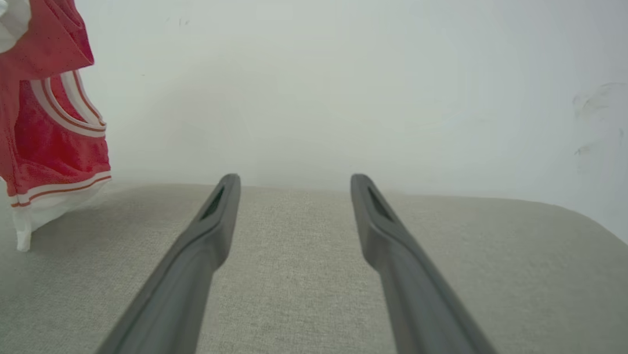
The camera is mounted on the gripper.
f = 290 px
Tell me the distance from the viewpoint to the spot at pixel <374, 122>. (Unit: cm) Return JSON.
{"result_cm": 54.2}
Tell me if the spot at pixel <98, 31> is nearer to the camera than 76 centimetres. Return JSON.
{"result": true}
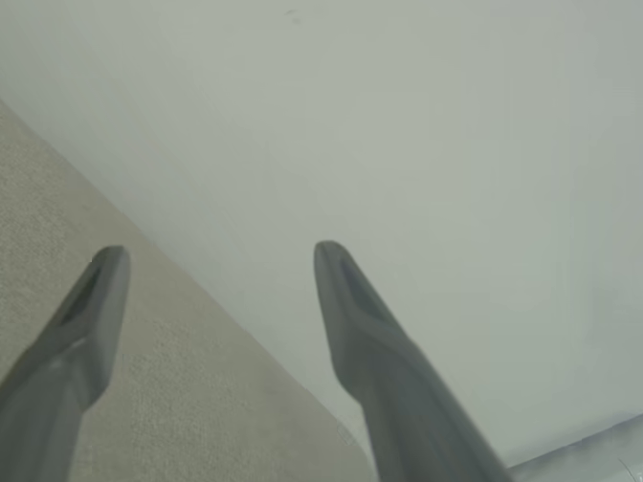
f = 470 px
Tell me the distance from the viewpoint to the spot at pixel <315, 54>. (Unit: cm) Return JSON.
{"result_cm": 56.0}
Tell me if the spot at pixel <501, 64> is nearer to the camera than 90 centimetres. Return JSON.
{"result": true}
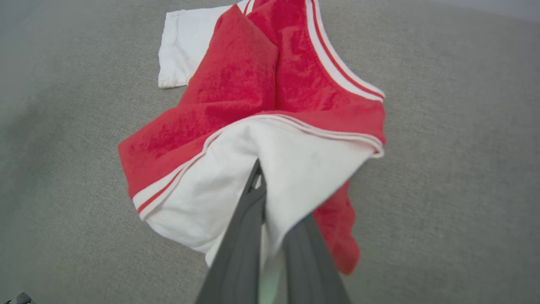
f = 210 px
Tell me the distance from the viewpoint to the spot at pixel <451, 108>. (Unit: cm) Return JSON.
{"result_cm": 17.8}
Tell me if the garment at pixel <253, 97> is nearer to the camera than 10 centimetres. Return JSON.
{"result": false}
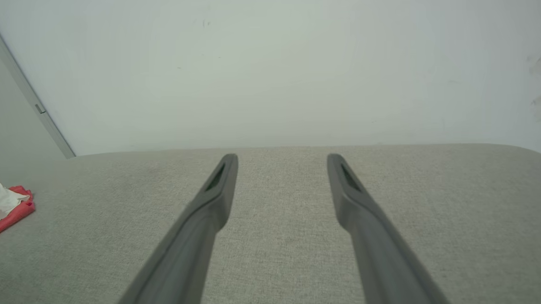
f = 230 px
Tell me the distance from the viewpoint to the spot at pixel <199, 200>. (Unit: cm) Return JSON.
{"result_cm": 8.3}
Tell me if the spot at pixel <302, 72> is nearer to the camera than 100 centimetres. Return JSON.
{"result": true}
